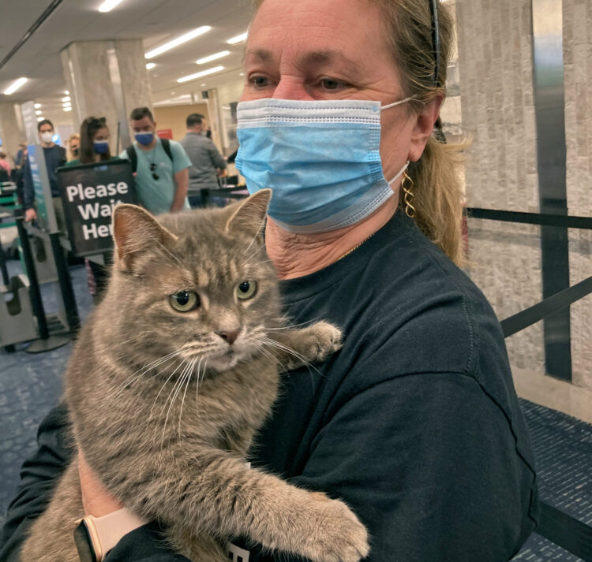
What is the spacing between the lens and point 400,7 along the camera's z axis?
126 cm

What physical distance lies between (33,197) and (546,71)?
667cm

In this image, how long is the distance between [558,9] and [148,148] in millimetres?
3989

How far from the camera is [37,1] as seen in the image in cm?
789

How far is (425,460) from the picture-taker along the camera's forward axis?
36.2 inches

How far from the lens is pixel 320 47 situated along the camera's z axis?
1.24 metres

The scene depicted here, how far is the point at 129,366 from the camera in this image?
1279mm

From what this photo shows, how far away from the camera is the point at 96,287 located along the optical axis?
14.7 ft

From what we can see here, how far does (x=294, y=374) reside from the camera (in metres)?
1.35

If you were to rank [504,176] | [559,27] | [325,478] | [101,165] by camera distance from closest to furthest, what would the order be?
[325,478]
[559,27]
[504,176]
[101,165]

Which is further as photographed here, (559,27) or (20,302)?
(20,302)

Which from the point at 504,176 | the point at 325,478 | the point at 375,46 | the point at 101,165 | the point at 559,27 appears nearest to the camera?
the point at 325,478

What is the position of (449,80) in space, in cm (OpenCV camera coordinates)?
(95, -125, 348)

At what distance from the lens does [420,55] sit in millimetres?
1352

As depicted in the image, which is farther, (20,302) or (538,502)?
(20,302)

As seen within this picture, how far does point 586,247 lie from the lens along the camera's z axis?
2.96 meters

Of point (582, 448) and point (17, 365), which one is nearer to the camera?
point (582, 448)

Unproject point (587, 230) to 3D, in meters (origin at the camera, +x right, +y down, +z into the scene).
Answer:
(1.53, -0.26, 2.93)

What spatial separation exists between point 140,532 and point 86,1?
8860mm

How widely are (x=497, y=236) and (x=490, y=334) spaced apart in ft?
8.46

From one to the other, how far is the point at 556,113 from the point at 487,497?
2566mm

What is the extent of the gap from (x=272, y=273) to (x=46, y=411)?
3.39 meters

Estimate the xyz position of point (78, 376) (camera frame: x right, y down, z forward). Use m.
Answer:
(-0.55, 0.24, 1.43)
